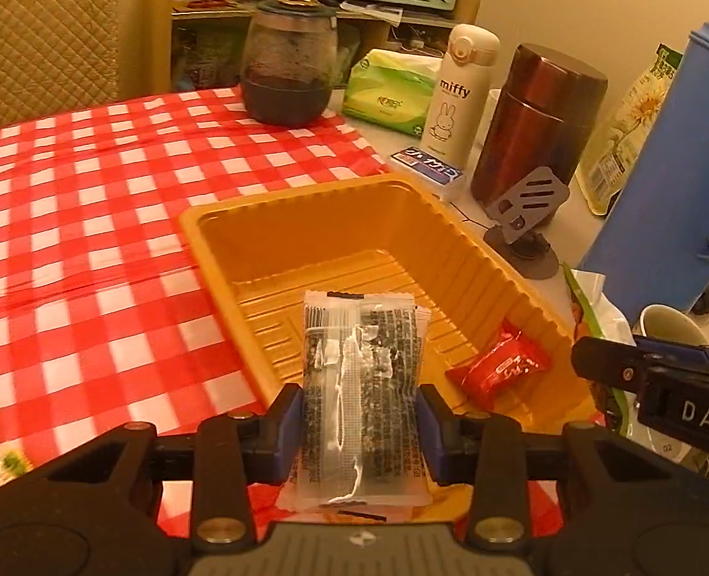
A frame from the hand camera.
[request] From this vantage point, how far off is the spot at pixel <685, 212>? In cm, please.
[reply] Approximately 32.2cm.
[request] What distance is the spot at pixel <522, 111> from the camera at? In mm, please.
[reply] Approximately 464mm.
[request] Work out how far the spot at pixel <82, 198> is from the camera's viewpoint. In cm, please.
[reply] Approximately 42.9cm.
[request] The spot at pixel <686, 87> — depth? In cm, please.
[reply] Approximately 29.0cm.
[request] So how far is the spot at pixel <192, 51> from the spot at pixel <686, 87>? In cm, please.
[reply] Approximately 132.5cm.
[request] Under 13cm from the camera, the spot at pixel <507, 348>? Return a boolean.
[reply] False
